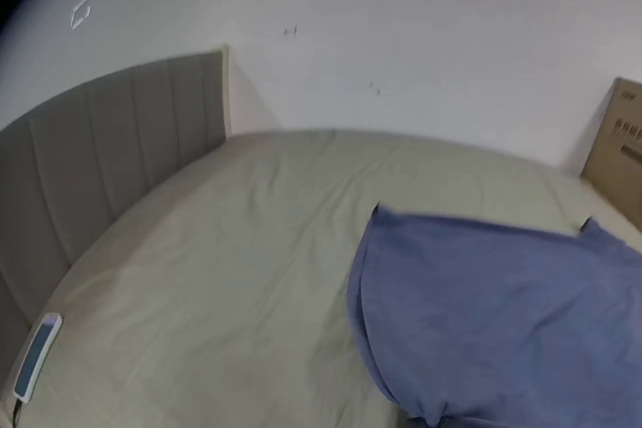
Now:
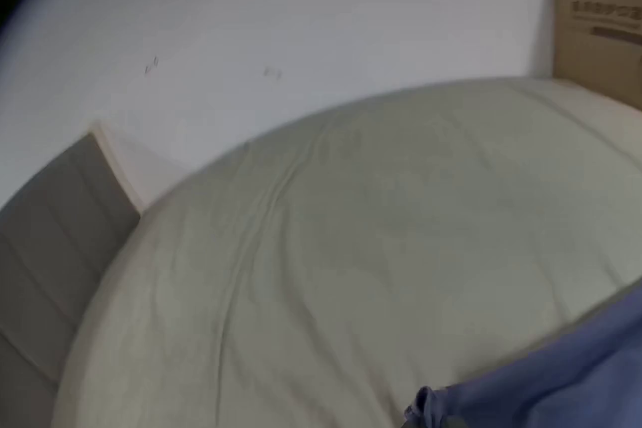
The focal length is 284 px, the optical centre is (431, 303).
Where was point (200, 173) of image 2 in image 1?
[290, 134]
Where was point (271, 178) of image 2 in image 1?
[351, 168]
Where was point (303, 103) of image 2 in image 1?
[386, 120]
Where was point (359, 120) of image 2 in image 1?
[420, 155]
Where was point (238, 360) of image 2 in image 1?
[314, 247]
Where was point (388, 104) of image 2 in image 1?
[444, 151]
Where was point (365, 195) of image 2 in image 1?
[406, 205]
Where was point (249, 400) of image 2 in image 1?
[316, 263]
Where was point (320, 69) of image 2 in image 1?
[409, 101]
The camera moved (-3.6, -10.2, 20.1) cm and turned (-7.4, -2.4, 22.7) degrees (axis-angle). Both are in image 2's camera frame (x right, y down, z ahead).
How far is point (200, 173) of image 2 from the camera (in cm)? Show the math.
In image 1: (290, 134)
Lens distortion: too large to triangulate
Depth by eye ≈ 55.9 cm
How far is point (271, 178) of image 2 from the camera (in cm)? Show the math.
In image 1: (351, 168)
Lens distortion: too large to triangulate
Depth by eye ≈ 37.5 cm
